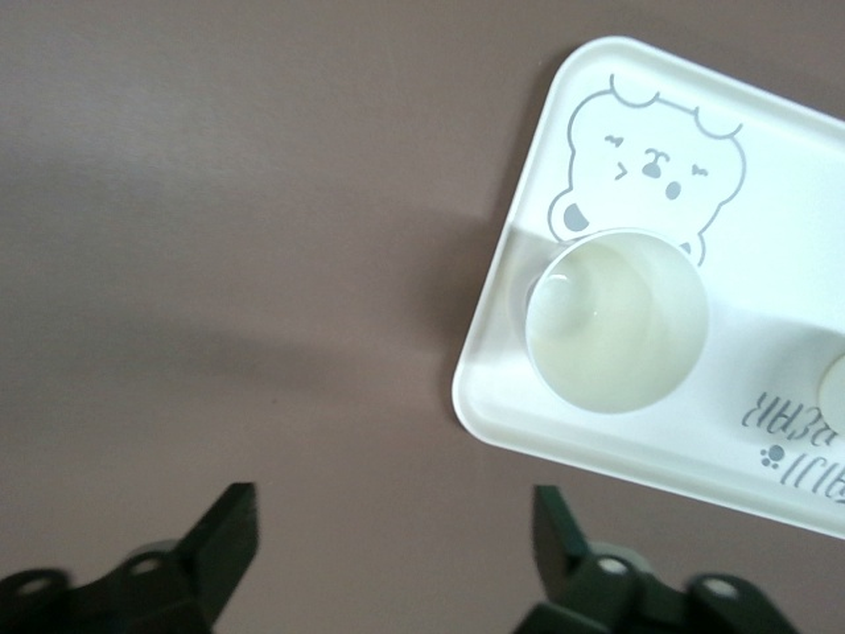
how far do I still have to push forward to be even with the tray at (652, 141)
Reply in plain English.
Along the tool axis, the tray at (652, 141) sits beyond the tool tip by 11.8cm.

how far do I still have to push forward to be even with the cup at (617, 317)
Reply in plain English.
Along the tool axis, the cup at (617, 317) sits beyond the tool tip by 12.3cm.

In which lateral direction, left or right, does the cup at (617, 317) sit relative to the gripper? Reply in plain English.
For alignment with the cup at (617, 317), the direction of travel is right.

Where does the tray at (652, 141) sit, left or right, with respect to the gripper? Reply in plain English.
The tray at (652, 141) is positioned to the gripper's right.

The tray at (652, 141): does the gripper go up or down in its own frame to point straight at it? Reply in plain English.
In the gripper's frame, pointing straight at the tray at (652, 141) requires the gripper to move up.

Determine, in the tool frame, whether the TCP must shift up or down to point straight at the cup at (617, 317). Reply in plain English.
In the gripper's frame, the vertical direction toward the cup at (617, 317) is up.

